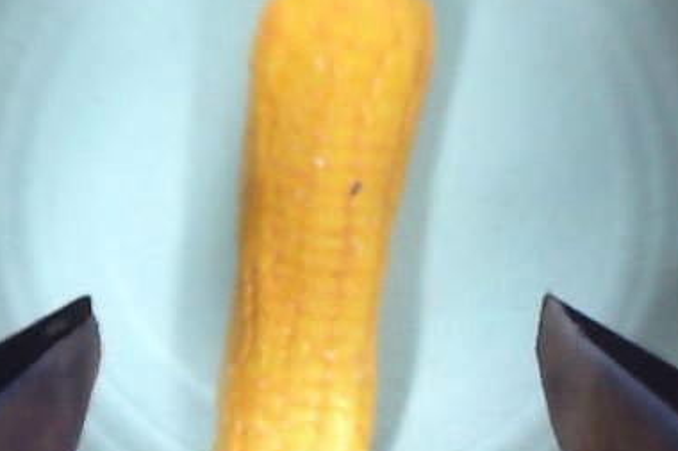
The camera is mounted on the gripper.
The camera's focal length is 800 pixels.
How far laterally do the gripper fingers have to travel to be aligned with the plate near (609, 163)? Answer in mm. Answer in JSON. Use signs: + is right. -> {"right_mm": 71}
how far ahead of the gripper tips is the plate near (609, 163) along its axis
Answer in mm. Answer in JSON. -> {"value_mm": 68}
fingertips—the corn near (343, 47) distance? Answer in mm. Answer in JSON. -> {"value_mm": 57}
